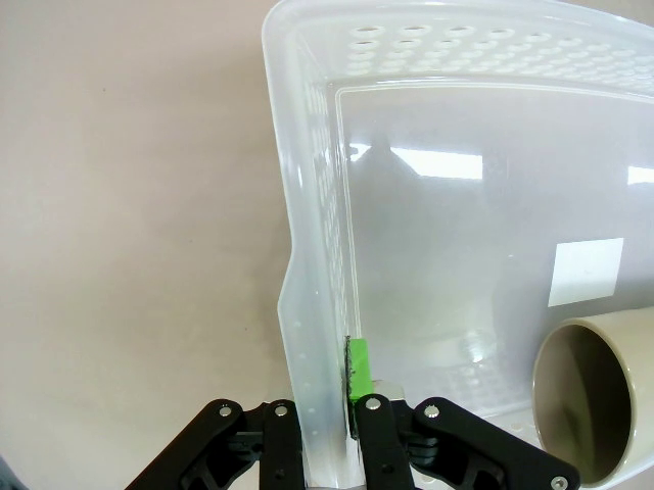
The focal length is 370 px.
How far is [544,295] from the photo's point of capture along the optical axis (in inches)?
6.86

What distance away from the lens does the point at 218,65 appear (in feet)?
0.476

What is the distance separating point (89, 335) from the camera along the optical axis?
0.199 metres

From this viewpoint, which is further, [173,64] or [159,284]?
[159,284]

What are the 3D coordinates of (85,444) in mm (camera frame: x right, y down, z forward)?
(-208, 167, 239)

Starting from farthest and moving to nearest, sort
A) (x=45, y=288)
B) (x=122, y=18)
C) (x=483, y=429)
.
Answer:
(x=45, y=288)
(x=122, y=18)
(x=483, y=429)

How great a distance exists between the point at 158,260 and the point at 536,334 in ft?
0.685

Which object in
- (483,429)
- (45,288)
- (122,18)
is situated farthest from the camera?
(45,288)

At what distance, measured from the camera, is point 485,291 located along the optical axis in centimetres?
17.5

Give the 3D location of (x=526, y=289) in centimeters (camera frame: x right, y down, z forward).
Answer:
(10.4, 2.0, 17.4)

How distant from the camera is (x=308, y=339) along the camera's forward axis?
0.315 feet

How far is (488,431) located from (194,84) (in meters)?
0.172

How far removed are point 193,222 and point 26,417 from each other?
0.954ft

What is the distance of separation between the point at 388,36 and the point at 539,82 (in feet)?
0.294

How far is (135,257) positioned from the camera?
17.8 centimetres

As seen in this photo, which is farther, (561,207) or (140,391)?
(140,391)

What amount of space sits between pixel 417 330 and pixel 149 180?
0.153 meters

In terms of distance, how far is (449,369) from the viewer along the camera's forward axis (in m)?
0.190

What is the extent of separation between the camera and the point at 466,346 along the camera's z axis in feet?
0.608

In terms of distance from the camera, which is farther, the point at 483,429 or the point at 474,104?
the point at 474,104

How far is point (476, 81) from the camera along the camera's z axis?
0.142m

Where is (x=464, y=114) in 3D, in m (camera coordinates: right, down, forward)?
(0.061, -0.060, 0.149)

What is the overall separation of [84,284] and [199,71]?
5.45 inches
